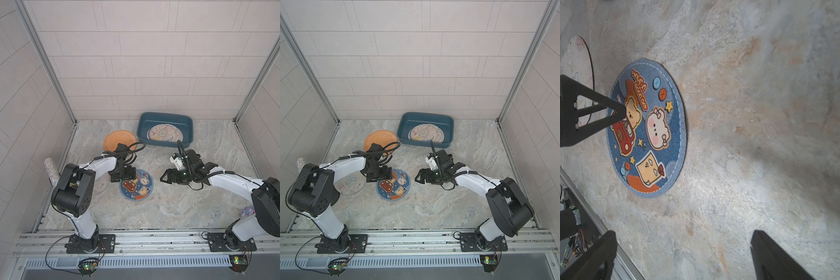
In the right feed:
Q: What's the left-right separation from the fingertips to the cartoon coaster @ <646, 128>? Round it.
A: 2 in to the left
Q: How far does the camera sit from the cartoon coaster @ <646, 128>? Round it.
A: 9 in
